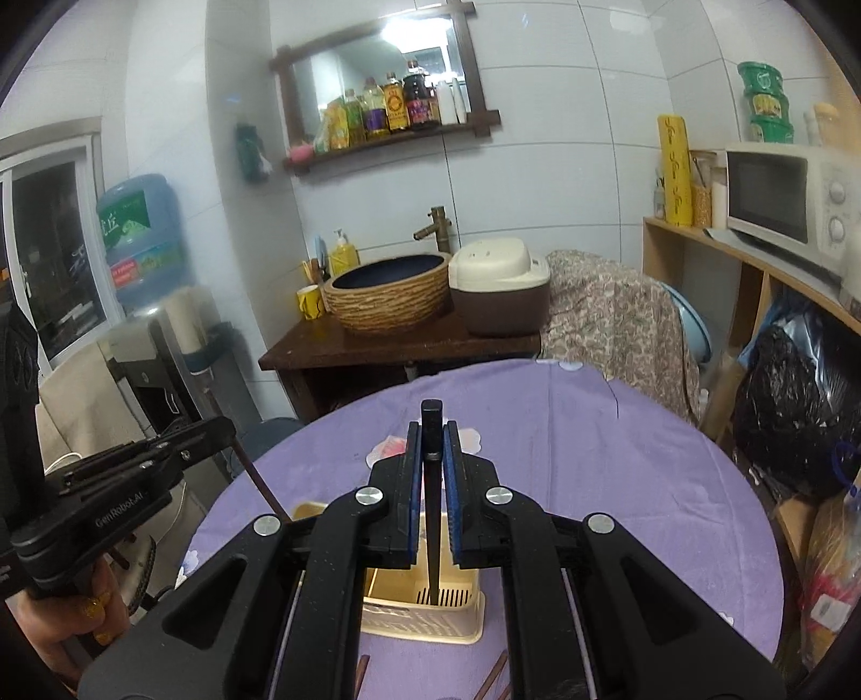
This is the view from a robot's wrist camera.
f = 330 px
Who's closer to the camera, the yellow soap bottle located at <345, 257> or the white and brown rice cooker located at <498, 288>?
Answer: The white and brown rice cooker.
